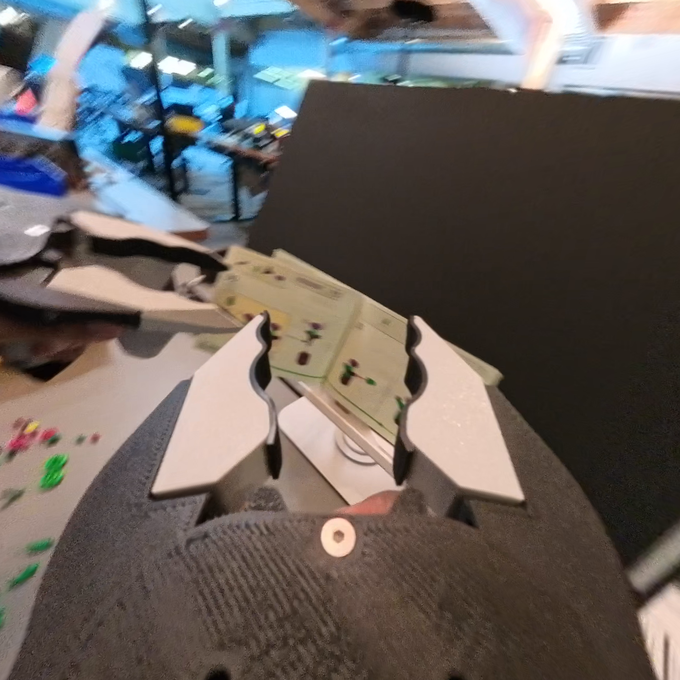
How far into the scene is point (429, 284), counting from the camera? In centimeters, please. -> 24.4 cm
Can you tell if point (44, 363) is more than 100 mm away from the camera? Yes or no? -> yes
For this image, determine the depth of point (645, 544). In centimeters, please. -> 17.3 cm
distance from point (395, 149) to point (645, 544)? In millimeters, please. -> 337 mm
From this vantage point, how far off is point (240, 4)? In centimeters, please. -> 490.7 cm
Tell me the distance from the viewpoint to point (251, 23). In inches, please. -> 191.1 in
